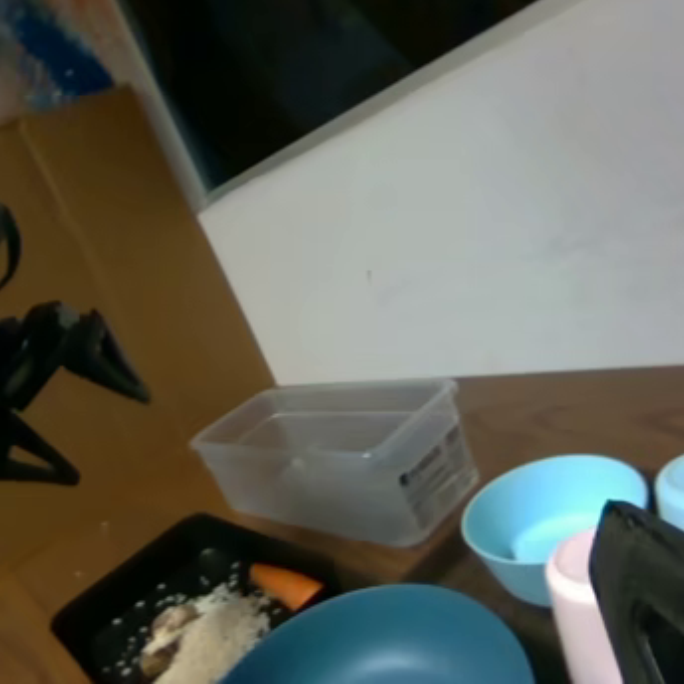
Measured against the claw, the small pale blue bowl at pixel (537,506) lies right.
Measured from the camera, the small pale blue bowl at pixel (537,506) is eighteen inches away.
